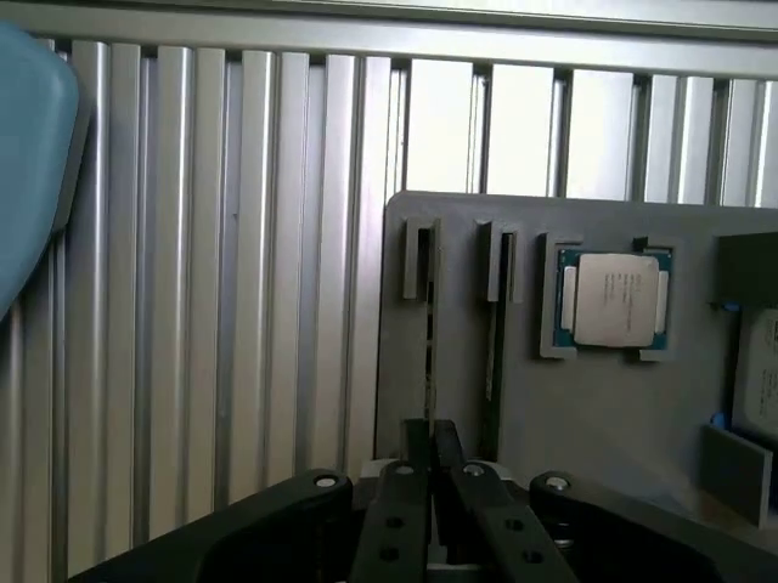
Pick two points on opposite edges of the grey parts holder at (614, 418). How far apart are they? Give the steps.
True size ~ 17.3 cm
Edges: (380, 342), (731, 362)
Apparent size = sqrt((731 - 380)**2 + (362 - 342)**2) = 352 px
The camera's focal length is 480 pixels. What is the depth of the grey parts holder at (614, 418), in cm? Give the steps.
Distance from the camera = focal length * true size / apparent size = 480 * 17.3 / 352 = 23.6 cm
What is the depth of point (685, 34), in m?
0.24
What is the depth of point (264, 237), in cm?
23.2
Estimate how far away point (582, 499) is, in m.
0.09
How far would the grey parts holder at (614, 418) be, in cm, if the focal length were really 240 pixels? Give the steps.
Distance from the camera = focal length * true size / apparent size = 240 * 17.3 / 352 = 11.8 cm
